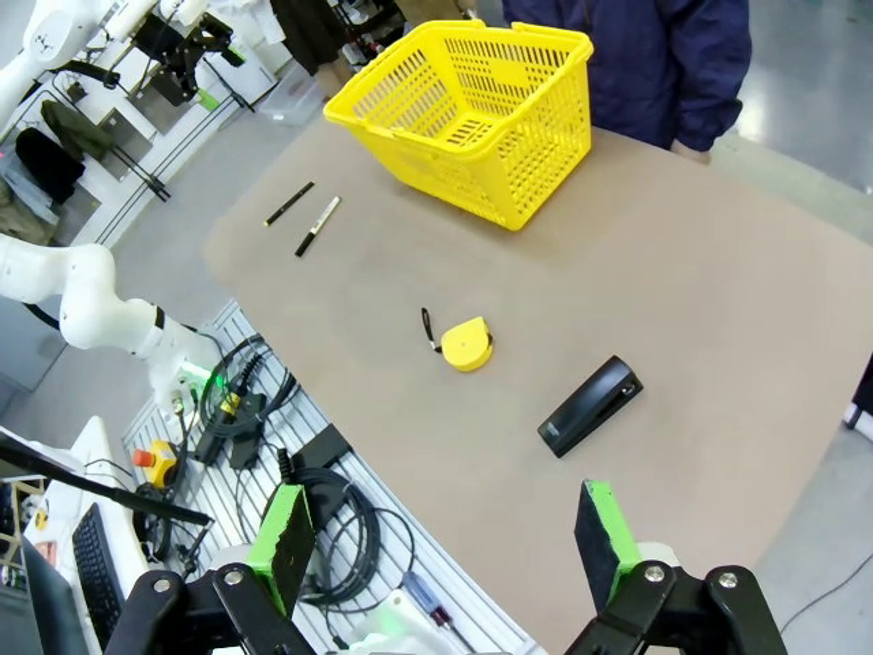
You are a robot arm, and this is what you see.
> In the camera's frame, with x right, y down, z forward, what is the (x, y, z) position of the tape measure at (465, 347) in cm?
(3.4, 1.0, 59.0)
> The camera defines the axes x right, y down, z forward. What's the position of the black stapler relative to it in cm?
(17.4, 4.3, 46.4)
